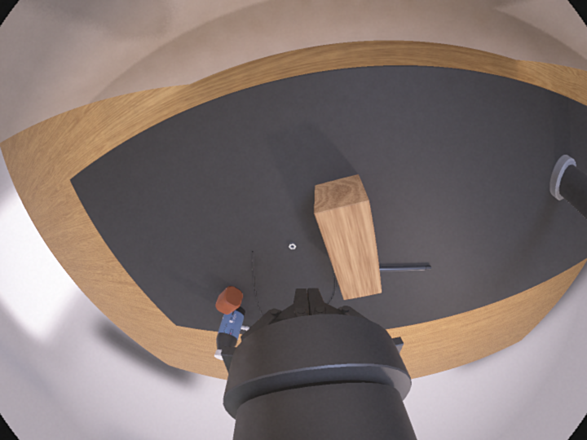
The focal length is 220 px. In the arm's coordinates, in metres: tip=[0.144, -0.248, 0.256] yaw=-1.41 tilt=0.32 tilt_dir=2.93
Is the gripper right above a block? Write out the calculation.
Block: pixel (349, 235)
Where the gripper would land: (313, 191)
Error right in the picture ≈ 0.041 m
Error up in the picture ≈ -0.016 m
Picture right, in the arm's axes = (cos(yaw), sin(yaw)) = (cos(-1.41), sin(-1.41)) = (0.160, -0.987)
Picture up, in the arm's axes = (-sin(yaw), cos(yaw)) = (0.987, 0.160)
Move = error right · picture right + error up · picture up = 0.041 · (0.160, -0.987) + (-0.016) · (0.987, 0.160) = (-0.009, -0.043) m
New position = tip + move = (0.144, -0.248) + (-0.009, -0.043) = (0.135, -0.291) m
Distance to move = √((-0.009)² + (-0.043)²) = 0.044 m
Lined up (within 0.02 m)? 0.044 ≥ 0.02, so no
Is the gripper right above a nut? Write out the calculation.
Nut: pixel (292, 244)
Where the gripper would land: (313, 191)
Error right in the picture ≈ -0.026 m
Error up in the picture ≈ -0.086 m
Picture right, in the arm's axes = (cos(yaw), sin(yaw)) = (cos(-1.41), sin(-1.41)) = (0.160, -0.987)
Picture up, in the arm's axes = (-sin(yaw), cos(yaw)) = (0.987, 0.160)
Move = error right · picture right + error up · picture up = -0.026 · (0.160, -0.987) + (-0.086) · (0.987, 0.160) = (-0.089, 0.012) m
New position = tip + move = (0.144, -0.248) + (-0.089, 0.012) = (0.055, -0.236) m
Distance to move = √((-0.089)² + 0.012²) = 0.090 m
Lined up (within 0.02 m)? 0.090 ≥ 0.02, so no
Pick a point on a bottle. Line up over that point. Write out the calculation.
Bottle: pixel (229, 330)
Where the gripper would land: (313, 191)
Error right in the picture ≈ -0.151 m
Error up in the picture ≈ -0.284 m
Picture right, in the arm's axes = (cos(yaw), sin(yaw)) = (cos(-1.41), sin(-1.41)) = (0.160, -0.987)
Picture up, in the arm's axes = (-sin(yaw), cos(yaw)) = (0.987, 0.160)
Move = error right · picture right + error up · picture up = -0.151 · (0.160, -0.987) + (-0.284) · (0.987, 0.160) = (-0.304, 0.104) m
New position = tip + move = (0.144, -0.248) + (-0.304, 0.104) = (-0.160, -0.144) m
Distance to move = √((-0.304)² + 0.104²) = 0.321 m
Already lined up (within 0.02 m)? 0.321 ≥ 0.02, so no
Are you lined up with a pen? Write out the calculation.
Pen: pixel (404, 268)
Where the gripper would land: (313, 191)
Error right in the picture ≈ 0.164 m
Error up in the picture ≈ -0.128 m
Picture right, in the arm's axes = (cos(yaw), sin(yaw)) = (cos(-1.41), sin(-1.41)) = (0.160, -0.987)
Picture up, in the arm's axes = (-sin(yaw), cos(yaw)) = (0.987, 0.160)
Move = error right · picture right + error up · picture up = 0.164 · (0.160, -0.987) + (-0.128) · (0.987, 0.160) = (-0.100, -0.182) m
New position = tip + move = (0.144, -0.248) + (-0.100, -0.182) = (0.044, -0.430) m
Distance to move = √((-0.100)² + (-0.182)²) = 0.208 m
Lined up (within 0.02 m)? 0.208 ≥ 0.02, so no
